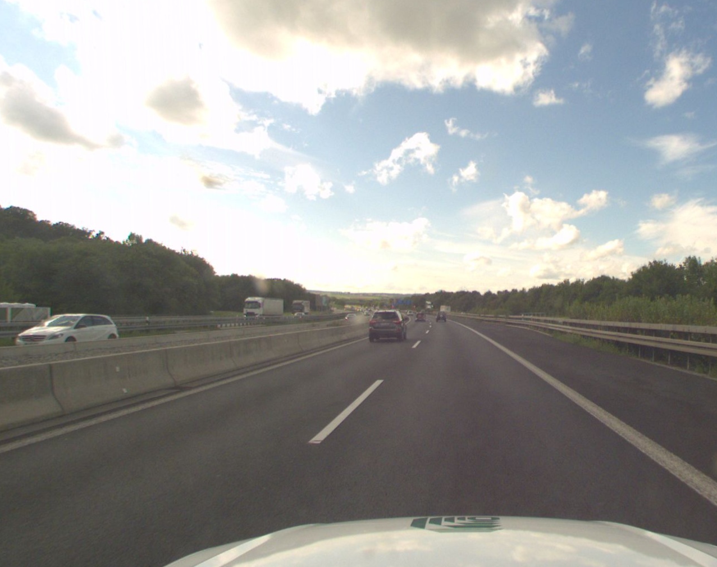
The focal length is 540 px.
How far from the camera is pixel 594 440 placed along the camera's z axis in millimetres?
5936

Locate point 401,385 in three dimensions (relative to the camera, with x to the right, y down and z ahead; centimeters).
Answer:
(98, 212, 1135)

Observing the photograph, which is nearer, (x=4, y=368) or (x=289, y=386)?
(x=4, y=368)

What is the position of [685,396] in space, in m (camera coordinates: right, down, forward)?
(5.72, 1.93, 8.62)

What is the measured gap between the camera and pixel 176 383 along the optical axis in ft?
42.7

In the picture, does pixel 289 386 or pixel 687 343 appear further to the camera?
pixel 687 343

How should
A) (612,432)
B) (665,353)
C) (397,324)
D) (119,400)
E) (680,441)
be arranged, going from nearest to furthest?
(680,441), (612,432), (119,400), (665,353), (397,324)

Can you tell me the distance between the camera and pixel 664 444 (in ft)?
18.4

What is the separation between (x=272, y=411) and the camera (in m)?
9.05

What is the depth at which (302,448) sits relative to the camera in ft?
20.8

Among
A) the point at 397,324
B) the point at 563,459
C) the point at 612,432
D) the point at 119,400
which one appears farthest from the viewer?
the point at 397,324

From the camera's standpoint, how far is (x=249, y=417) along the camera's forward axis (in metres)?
8.61

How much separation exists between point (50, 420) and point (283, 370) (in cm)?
700

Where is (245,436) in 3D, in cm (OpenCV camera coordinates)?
(-138, 193, 721)

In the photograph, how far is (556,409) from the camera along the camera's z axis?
8038 millimetres

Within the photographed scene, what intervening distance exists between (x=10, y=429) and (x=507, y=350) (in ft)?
52.0

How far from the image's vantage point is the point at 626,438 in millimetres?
5880

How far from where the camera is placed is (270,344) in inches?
783

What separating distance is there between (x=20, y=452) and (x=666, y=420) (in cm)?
804

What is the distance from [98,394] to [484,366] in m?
9.32

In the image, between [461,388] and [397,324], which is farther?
[397,324]

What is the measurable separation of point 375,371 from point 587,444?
8914 millimetres

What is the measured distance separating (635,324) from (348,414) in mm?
14221
